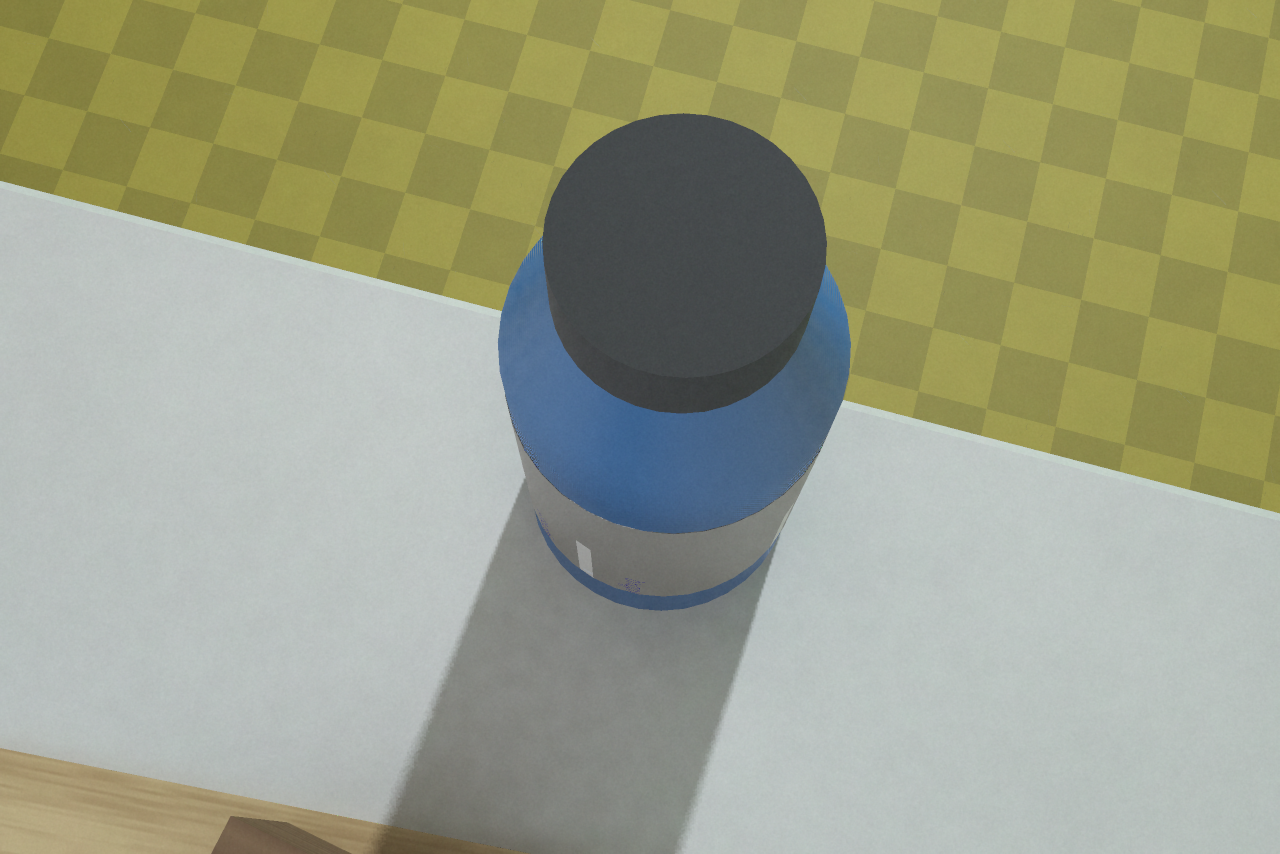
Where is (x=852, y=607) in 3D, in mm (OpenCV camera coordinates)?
(36, 30, 256)

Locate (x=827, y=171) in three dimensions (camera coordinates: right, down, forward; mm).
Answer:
(131, -179, 1065)

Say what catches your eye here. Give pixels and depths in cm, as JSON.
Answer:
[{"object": "bottle", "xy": [673, 358], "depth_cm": 15.6}]

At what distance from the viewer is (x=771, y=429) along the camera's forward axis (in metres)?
0.18

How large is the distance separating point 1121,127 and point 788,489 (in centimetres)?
96.3

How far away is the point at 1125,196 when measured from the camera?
1.06 m

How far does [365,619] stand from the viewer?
0.835 ft

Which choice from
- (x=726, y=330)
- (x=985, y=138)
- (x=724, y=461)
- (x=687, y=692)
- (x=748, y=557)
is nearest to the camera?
(x=726, y=330)

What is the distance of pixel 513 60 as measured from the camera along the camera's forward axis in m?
1.09

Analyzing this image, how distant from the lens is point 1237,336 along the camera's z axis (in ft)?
3.40

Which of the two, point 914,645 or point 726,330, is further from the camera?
point 914,645

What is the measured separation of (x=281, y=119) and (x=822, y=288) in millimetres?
951

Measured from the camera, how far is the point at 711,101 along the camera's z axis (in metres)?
1.08

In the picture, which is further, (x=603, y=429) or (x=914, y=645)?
(x=914, y=645)

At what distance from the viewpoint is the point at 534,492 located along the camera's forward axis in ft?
0.72

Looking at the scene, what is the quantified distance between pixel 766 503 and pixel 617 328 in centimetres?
4.6

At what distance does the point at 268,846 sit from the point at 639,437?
82 millimetres

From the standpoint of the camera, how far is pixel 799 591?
257mm
